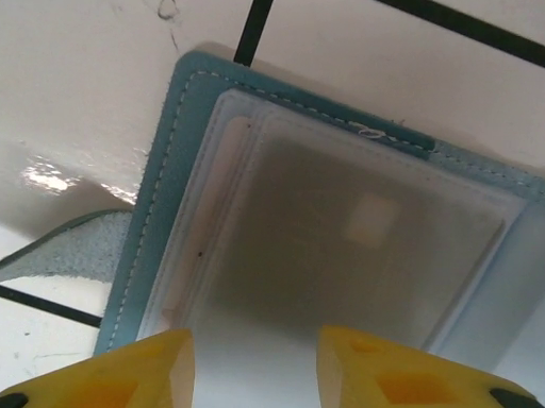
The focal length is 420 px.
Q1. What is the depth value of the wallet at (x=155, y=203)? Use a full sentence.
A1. The wallet at (x=155, y=203) sits 0.098 meters from the camera.

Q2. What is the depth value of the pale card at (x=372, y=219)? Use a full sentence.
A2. The pale card at (x=372, y=219) sits 0.096 meters from the camera.

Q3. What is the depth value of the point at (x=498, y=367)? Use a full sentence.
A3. The point at (x=498, y=367) sits 0.112 meters from the camera.

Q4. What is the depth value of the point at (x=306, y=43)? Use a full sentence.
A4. The point at (x=306, y=43) sits 0.089 meters from the camera.

